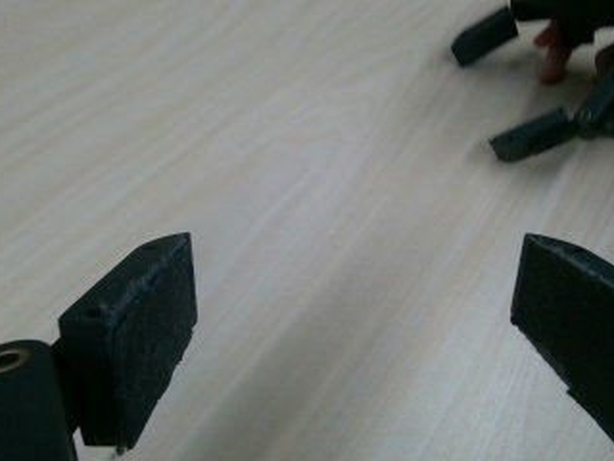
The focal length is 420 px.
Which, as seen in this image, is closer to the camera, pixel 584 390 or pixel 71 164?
pixel 584 390

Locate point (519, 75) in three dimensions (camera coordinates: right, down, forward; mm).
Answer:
(150, -109, 288)

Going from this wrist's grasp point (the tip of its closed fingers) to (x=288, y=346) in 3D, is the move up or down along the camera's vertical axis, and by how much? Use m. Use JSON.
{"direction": "down", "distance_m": 0.044}

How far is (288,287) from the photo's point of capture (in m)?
0.200

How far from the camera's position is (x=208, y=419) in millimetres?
171

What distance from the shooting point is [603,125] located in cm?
20.8

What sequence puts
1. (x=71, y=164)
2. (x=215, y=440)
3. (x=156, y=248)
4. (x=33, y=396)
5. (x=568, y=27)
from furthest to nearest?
1. (x=568, y=27)
2. (x=71, y=164)
3. (x=215, y=440)
4. (x=156, y=248)
5. (x=33, y=396)

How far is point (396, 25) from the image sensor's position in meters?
0.305

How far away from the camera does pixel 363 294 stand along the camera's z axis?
7.93 inches

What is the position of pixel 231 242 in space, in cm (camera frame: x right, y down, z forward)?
(-3.7, 0.6, 20.9)

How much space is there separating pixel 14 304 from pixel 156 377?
0.150m

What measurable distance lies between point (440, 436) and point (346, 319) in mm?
63

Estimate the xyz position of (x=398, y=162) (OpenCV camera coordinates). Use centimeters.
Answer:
(5.3, -4.0, 24.2)

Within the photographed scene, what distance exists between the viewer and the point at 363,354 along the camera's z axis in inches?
7.40

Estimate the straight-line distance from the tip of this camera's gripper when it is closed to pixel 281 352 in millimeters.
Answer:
89

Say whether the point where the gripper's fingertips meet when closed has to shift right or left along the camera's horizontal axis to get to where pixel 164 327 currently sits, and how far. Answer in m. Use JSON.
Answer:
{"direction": "left", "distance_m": 0.040}

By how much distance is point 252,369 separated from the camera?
181 mm

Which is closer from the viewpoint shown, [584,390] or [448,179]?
[584,390]

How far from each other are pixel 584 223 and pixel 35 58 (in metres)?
0.341

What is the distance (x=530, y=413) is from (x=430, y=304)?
0.063 metres

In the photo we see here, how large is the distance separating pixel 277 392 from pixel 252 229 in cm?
8.0

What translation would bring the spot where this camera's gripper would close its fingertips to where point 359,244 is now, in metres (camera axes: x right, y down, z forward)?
(0.014, 0.000, 0.101)

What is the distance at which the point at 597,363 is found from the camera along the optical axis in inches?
2.82

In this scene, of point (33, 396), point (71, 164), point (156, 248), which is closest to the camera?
point (33, 396)

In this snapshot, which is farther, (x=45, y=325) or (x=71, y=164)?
(x=71, y=164)

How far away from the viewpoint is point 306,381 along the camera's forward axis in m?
0.180

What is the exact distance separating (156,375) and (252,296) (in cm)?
11.9
